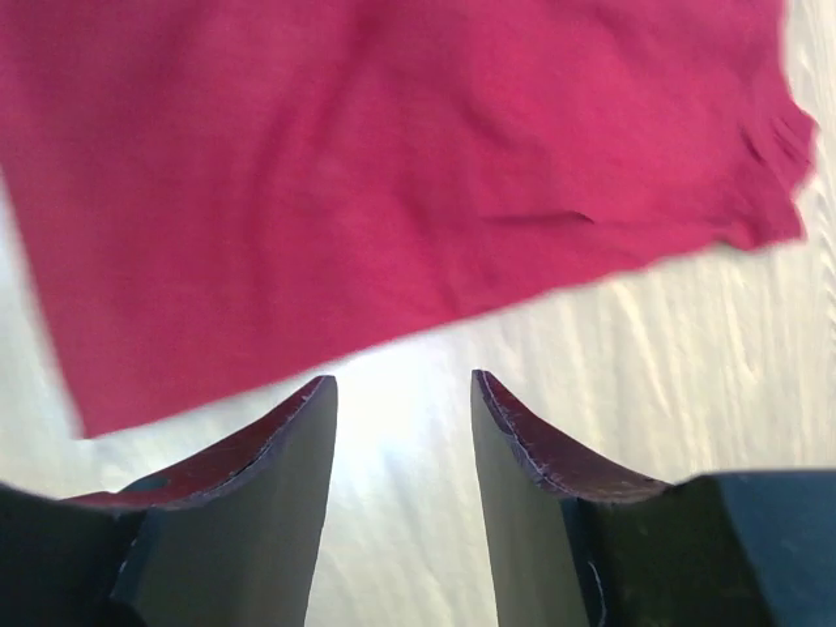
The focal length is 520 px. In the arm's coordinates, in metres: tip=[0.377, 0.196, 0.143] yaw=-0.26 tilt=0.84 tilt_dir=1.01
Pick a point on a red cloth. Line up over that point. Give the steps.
Red cloth: at (263, 190)
Spot straight below the gripper: (339, 339)
Offset right in the picture ~ -0.034 m
Offset up in the picture ~ 0.072 m
Picture right, in the arm's axes = (cos(yaw), sin(yaw)) = (cos(-0.26), sin(-0.26)) = (0.966, -0.257)
Picture up, in the arm's axes = (-sin(yaw), cos(yaw)) = (0.257, 0.966)
Move = offset right * picture right + offset up * picture up = -0.034 * (0.966, -0.257) + 0.072 * (0.257, 0.966) = (-0.014, 0.078) m
Goal = tip + move = (0.377, 0.196) + (-0.014, 0.078) = (0.363, 0.274) m
Length of the move = sqrt((-0.014)**2 + 0.078**2) = 0.079 m
Lined up already (within 0.02 m)? 0.079 >= 0.02, so no
